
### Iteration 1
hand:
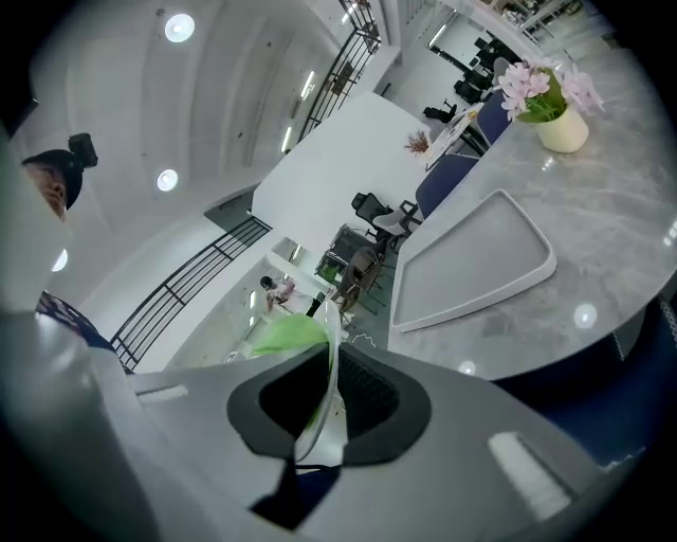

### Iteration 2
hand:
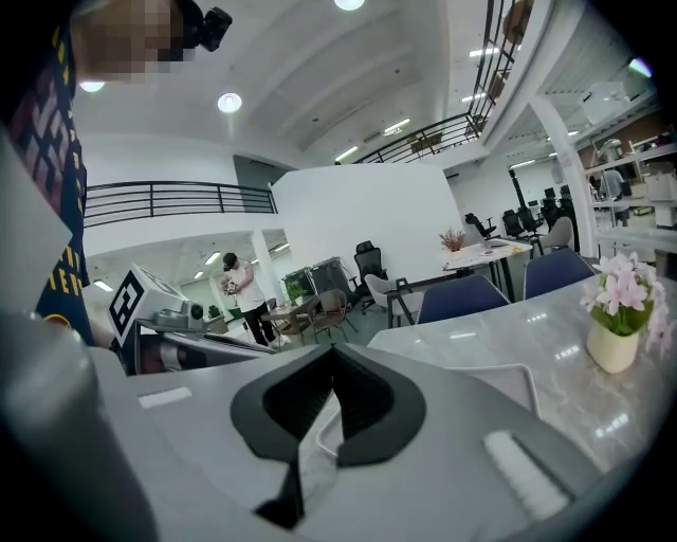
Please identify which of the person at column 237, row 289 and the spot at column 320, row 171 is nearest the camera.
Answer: the person at column 237, row 289
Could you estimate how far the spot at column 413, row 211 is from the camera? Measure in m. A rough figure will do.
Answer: 2.6m
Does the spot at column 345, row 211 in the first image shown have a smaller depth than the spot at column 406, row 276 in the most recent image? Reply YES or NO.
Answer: NO
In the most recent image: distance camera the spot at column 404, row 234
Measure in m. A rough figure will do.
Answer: 2.8m
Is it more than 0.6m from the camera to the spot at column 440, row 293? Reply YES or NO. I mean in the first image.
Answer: NO
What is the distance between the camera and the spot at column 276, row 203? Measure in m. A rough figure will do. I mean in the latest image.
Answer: 4.3m
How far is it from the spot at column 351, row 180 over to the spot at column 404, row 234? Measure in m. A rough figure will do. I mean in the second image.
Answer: 1.6m
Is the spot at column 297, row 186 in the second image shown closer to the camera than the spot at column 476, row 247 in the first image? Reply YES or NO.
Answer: NO
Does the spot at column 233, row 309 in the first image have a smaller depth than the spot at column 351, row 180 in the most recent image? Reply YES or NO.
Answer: NO
